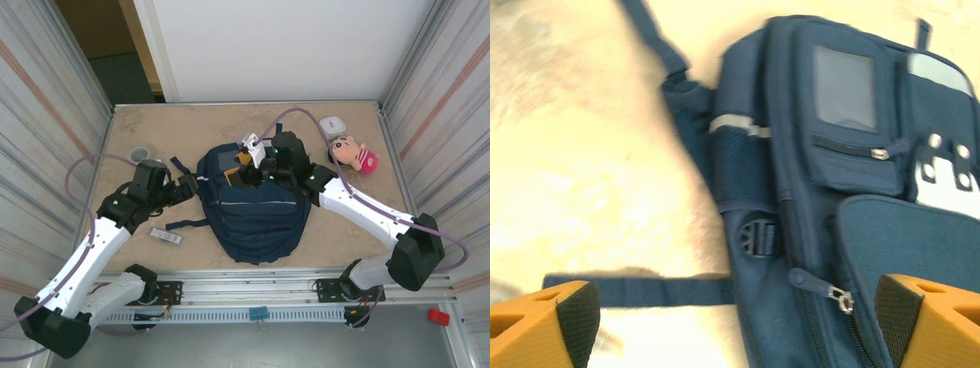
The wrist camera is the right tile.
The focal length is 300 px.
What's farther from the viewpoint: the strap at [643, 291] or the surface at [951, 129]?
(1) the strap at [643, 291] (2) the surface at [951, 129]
(2)
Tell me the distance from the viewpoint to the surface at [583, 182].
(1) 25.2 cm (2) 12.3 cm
(1)
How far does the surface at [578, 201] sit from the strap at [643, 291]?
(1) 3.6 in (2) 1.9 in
(1)
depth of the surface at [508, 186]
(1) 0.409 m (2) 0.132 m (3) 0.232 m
(3)
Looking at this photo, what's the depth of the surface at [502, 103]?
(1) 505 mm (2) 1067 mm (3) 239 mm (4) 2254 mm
(3)
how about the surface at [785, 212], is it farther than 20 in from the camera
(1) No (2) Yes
(1)
